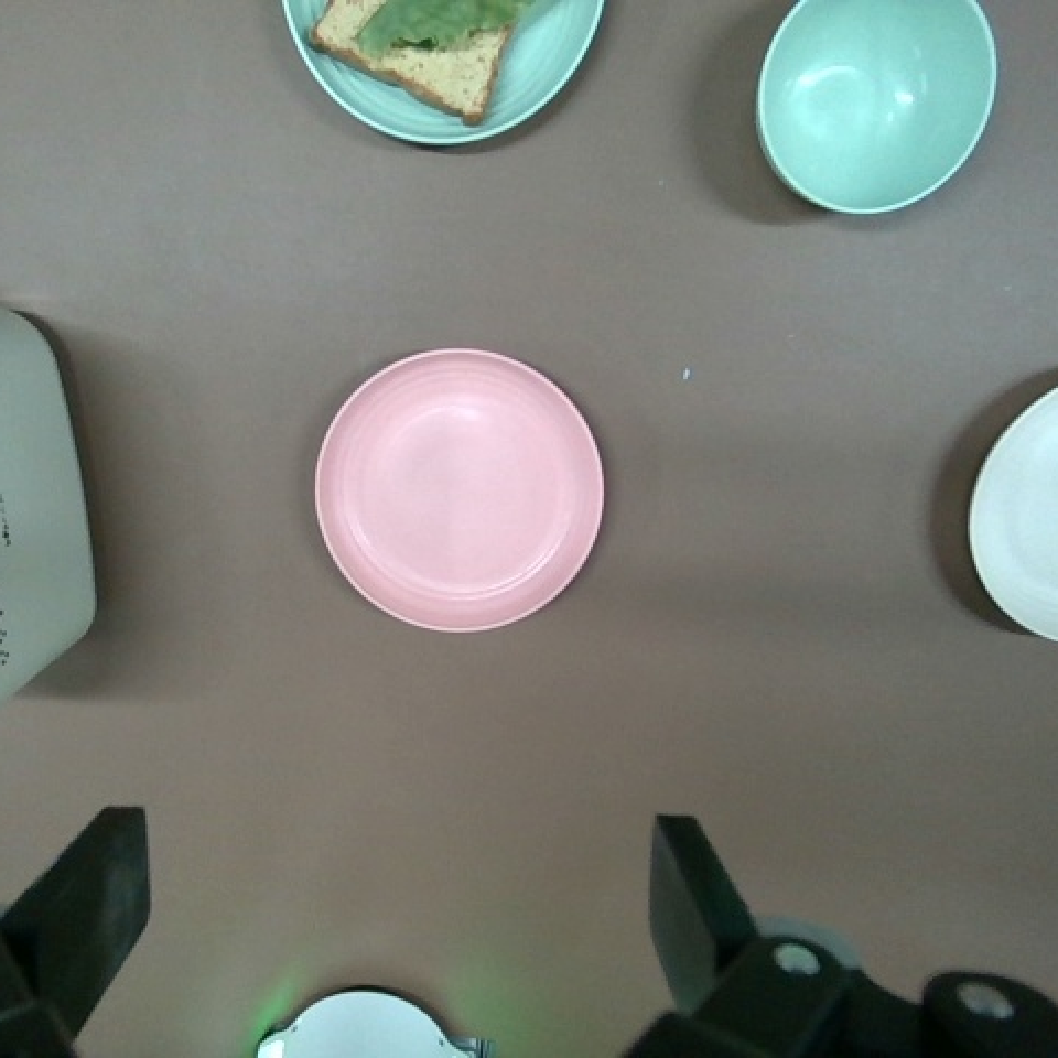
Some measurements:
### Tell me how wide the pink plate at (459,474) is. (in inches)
Edge to edge, the pink plate at (459,474) spans 7.9 in.

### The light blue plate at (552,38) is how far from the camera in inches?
The light blue plate at (552,38) is at a depth of 20.9 in.

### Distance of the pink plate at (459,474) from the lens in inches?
The distance between the lens and the pink plate at (459,474) is 24.0 in.

